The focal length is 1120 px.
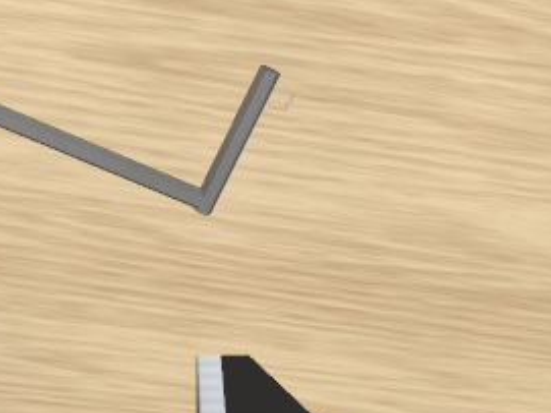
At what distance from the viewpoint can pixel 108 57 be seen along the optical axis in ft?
0.672

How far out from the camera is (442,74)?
0.214 metres

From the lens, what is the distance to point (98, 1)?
0.658ft

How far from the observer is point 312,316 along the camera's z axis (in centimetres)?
23.0

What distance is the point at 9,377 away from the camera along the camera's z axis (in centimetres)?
22.7

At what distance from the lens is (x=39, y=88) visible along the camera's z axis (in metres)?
0.205

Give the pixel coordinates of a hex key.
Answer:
(53,135)
